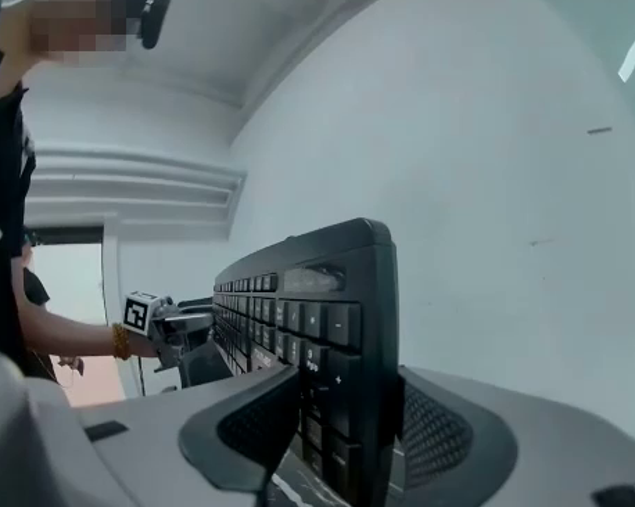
**The spot at pixel (330, 369) closer than 50 mm to the lens? Yes or no?**
no

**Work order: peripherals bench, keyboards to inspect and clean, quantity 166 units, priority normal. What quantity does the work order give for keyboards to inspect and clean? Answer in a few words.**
166 units

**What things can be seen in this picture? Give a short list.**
Keyboard, gripper jaws, people, beaded bracelet, black-and-white marker, doorway, walls

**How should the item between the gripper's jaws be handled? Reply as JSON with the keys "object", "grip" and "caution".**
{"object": "keyboard", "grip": "hold it firmly but gently by its edges", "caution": "avoid squeezing hard on the keys or dropping it"}

**Which is the far one, the long black keyboard seen at (314, 317) or the spot at pixel (534, 214)?**
the spot at pixel (534, 214)

**Does the camera see the spot at pixel (203, 118) at a greater distance than the spot at pixel (196, 316)? Yes or no?**
yes

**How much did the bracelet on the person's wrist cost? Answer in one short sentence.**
The photo can't tell us what the bracelet cost.

